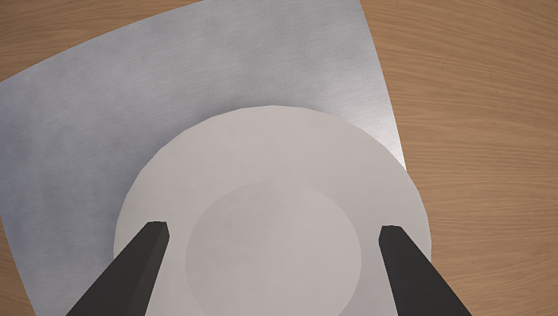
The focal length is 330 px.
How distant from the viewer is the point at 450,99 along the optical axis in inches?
7.50

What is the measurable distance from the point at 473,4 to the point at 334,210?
0.569ft

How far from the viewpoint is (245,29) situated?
18.2 cm

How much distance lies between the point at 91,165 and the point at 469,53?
25.5 centimetres

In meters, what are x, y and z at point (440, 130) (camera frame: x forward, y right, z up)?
(0.191, 0.102, 0.017)

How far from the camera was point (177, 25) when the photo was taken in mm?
179

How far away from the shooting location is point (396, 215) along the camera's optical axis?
0.177 m

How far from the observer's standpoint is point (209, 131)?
167 millimetres

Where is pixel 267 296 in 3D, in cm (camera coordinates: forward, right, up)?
(18.6, -0.7, -8.3)

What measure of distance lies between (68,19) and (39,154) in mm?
93

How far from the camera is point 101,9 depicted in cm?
17.7

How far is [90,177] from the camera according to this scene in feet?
0.594

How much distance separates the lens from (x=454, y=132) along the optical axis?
0.192 m

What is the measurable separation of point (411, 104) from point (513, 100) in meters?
0.088

